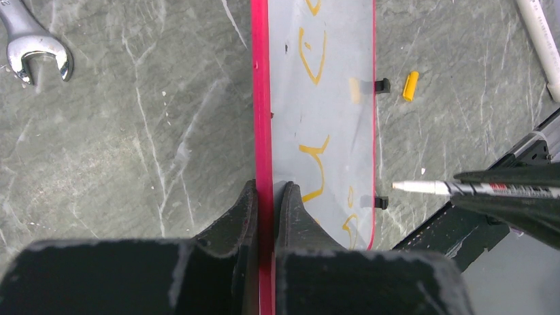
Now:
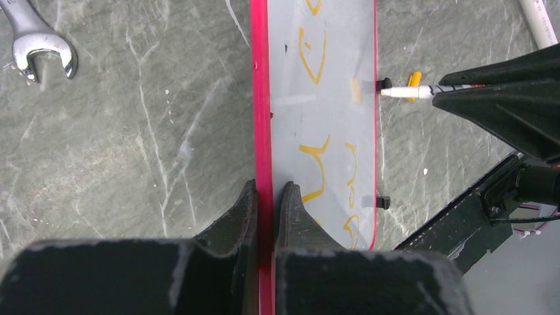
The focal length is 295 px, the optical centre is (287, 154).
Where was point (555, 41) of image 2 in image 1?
[551, 40]
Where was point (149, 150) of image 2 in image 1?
[146, 152]
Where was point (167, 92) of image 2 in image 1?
[164, 93]
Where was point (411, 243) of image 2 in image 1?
[409, 242]
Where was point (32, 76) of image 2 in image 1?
[27, 79]
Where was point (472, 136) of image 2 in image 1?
[469, 135]
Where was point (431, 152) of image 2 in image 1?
[428, 151]
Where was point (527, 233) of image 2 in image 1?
hidden
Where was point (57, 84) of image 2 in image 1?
[52, 87]
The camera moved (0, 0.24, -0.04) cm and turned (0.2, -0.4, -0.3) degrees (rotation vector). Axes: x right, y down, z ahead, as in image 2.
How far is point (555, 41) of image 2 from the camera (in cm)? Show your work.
In image 1: (551, 40)
Lens distortion: small
With the camera's turn undone = (551, 40) rotated by (-0.2, 0.4, 0.3) degrees = (555, 42)
Disparity in y = 42 − 41 = 1 px, too small to triangulate
Depth by eye ≈ 51.2 cm
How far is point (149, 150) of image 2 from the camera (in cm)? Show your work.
In image 1: (146, 152)
Lens distortion: small
With the camera's turn undone = (146, 152) rotated by (-0.2, 0.4, 0.3) degrees = (149, 152)
Disparity in y = 152 − 150 = 2 px, too small to triangulate
Depth by eye ≈ 29.1 cm
